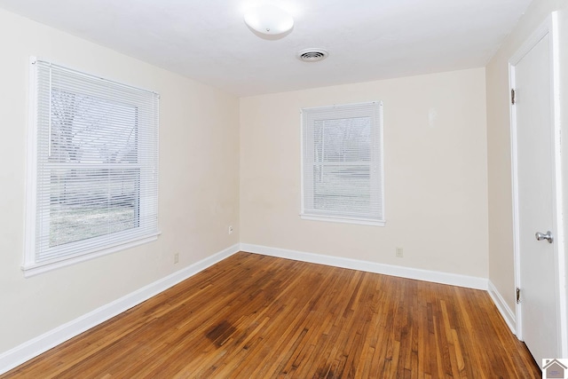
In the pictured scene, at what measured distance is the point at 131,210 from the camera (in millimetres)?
2781

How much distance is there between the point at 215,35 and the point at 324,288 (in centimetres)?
278

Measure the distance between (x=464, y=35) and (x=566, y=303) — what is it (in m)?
2.09

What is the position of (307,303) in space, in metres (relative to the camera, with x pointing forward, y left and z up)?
(2.78, -0.24, -1.17)

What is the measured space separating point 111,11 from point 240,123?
2555 millimetres

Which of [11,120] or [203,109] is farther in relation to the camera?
[203,109]

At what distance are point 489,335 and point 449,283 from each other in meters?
1.04

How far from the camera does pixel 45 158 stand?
6.83 feet

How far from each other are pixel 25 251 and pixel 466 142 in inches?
167

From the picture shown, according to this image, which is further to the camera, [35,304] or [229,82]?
[229,82]

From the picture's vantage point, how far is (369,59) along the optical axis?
2770 mm

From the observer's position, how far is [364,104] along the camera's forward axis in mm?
3525

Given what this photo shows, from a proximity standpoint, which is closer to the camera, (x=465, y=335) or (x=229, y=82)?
(x=465, y=335)

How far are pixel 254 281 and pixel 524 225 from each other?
2.66 meters

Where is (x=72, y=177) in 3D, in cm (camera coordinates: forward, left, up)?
(225, 177, 10)

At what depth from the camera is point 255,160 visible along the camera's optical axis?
14.2 feet

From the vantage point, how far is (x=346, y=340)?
2.16m

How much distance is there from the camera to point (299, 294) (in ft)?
9.77

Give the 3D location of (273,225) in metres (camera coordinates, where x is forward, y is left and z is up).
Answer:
(4.26, 0.16, -0.56)

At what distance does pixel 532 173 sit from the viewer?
1.86 metres

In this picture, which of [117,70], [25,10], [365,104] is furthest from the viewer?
[365,104]

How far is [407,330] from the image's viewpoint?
2.28 metres

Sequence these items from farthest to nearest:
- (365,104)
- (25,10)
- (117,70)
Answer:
(365,104) → (117,70) → (25,10)
